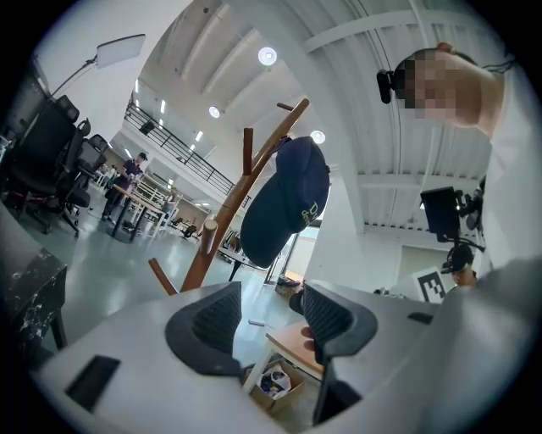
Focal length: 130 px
> How far does the rack at <222, 228> sit from the surface at <207, 118> (feet)?
I'd say 22.7 ft.
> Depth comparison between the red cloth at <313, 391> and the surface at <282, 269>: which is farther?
I can't find the red cloth in this picture.
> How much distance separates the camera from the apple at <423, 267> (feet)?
No apple in view, so I can't say.
